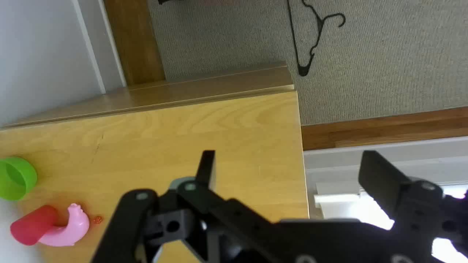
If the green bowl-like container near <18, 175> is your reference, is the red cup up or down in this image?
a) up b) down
b) down
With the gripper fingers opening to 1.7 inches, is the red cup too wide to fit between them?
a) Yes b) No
a) Yes
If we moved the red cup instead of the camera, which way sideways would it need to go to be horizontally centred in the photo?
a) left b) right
b) right
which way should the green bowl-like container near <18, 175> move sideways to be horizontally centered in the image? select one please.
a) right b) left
a) right
